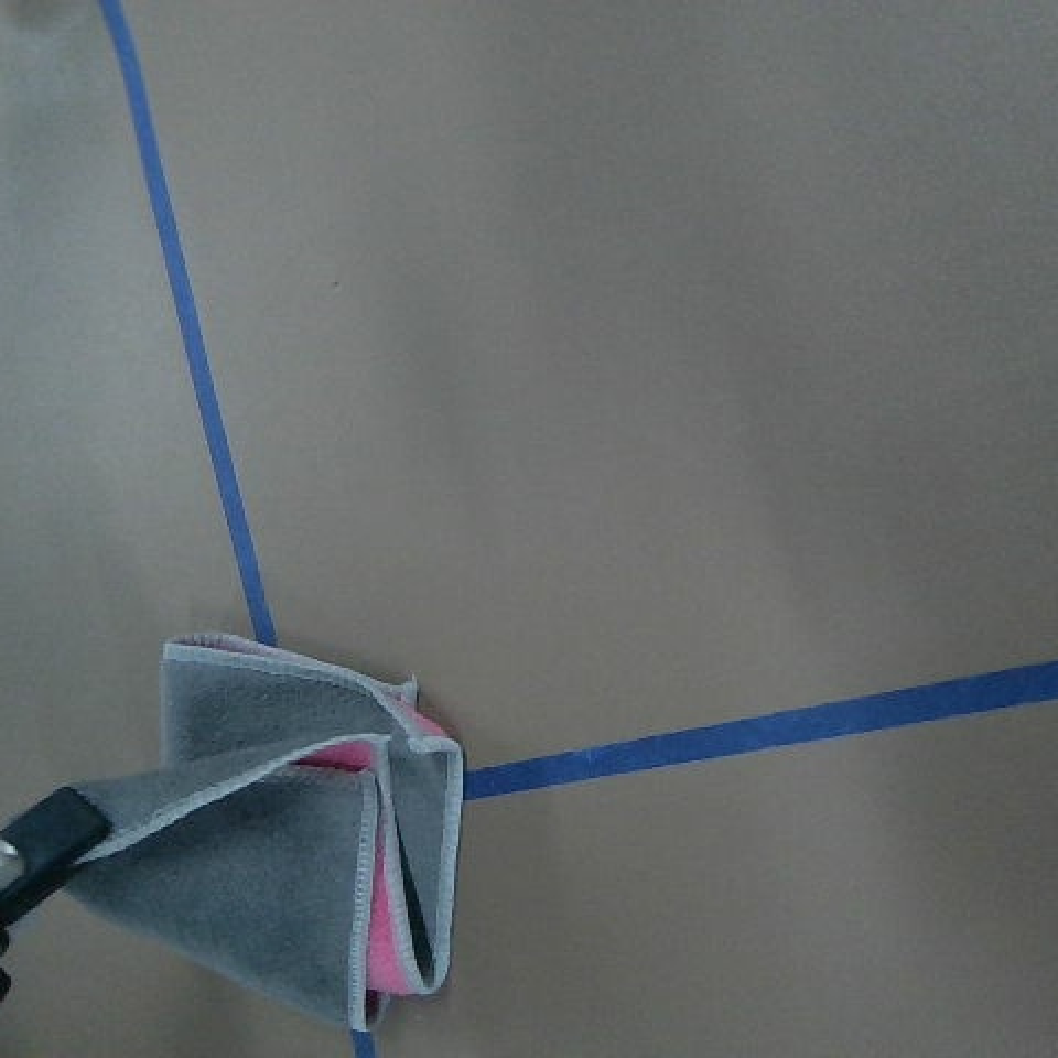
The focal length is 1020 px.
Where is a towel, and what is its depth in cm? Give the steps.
Position in the image: (285, 849)
Opposite edges: (235, 980), (316, 662)
Size in the image = sqrt((316 - 235)**2 + (980 - 662)**2) = 328 px
True size ~ 12.7 cm
Depth = focal length * true size / size in the image = 1020 * 12.7 / 328 = 39.5 cm
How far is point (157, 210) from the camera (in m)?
0.416
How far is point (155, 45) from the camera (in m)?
0.412
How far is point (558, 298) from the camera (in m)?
0.332
